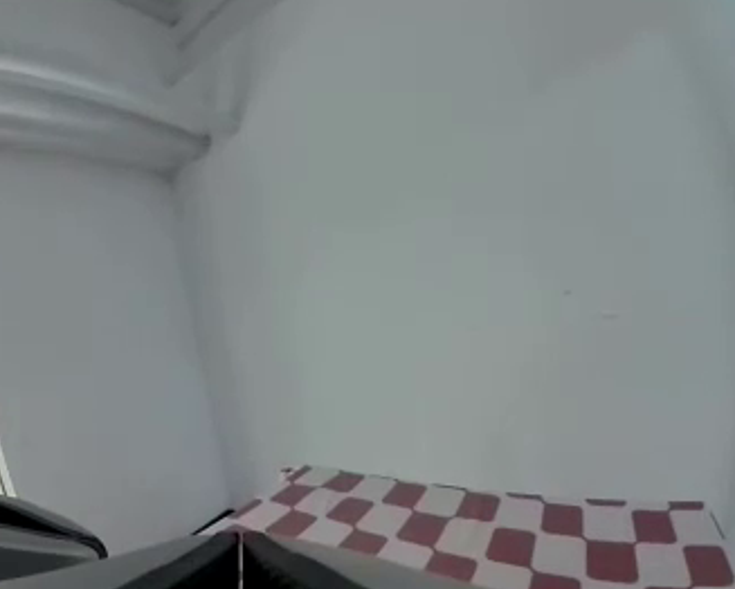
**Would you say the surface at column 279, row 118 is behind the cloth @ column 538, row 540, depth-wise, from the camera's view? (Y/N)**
Y

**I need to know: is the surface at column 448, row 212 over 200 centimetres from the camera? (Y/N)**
N

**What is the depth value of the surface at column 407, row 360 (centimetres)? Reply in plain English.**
In this image, the depth of the surface at column 407, row 360 is roughly 122.0 centimetres.

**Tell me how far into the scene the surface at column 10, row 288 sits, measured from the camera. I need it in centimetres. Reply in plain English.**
Measured from the camera, the surface at column 10, row 288 is 76.8 centimetres away.

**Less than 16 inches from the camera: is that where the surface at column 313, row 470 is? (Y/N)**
N

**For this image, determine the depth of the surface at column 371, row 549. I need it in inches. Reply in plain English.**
The surface at column 371, row 549 has a depth from the camera of 17.1 inches.

